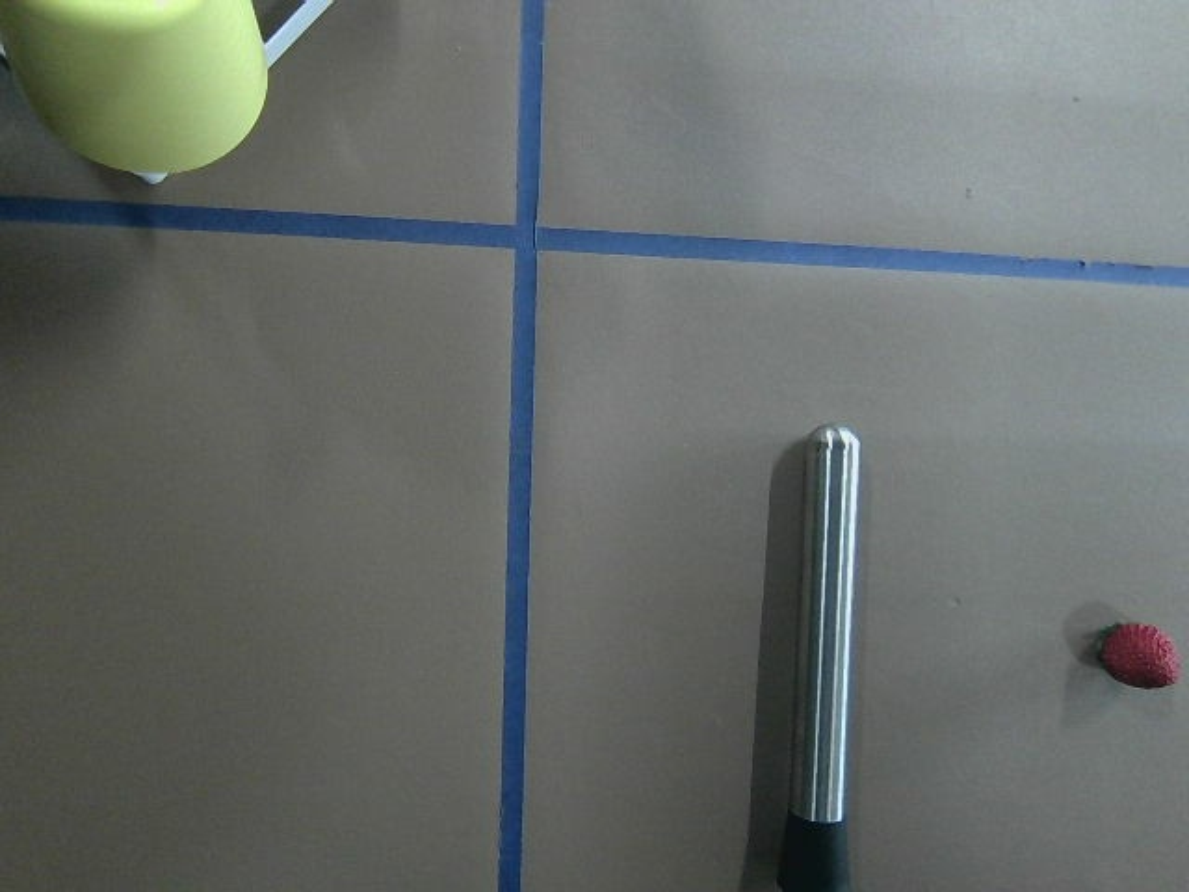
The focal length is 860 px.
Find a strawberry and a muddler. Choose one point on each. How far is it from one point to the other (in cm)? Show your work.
Strawberry: at (1139, 655), depth ~ 39.2 cm
Muddler: at (825, 651), depth ~ 37.9 cm
Offset in the image plane ~ 14.7 cm
Depth offset = 39.2 - 37.9 = 1.3 cm
Total distance = sqrt(offset in the image plane**2 + depth offset**2) = sqrt(14.7**2 + 1.3**2) = 14.8 cm
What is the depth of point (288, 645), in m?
0.36
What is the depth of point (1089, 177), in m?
0.41
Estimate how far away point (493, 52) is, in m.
0.37
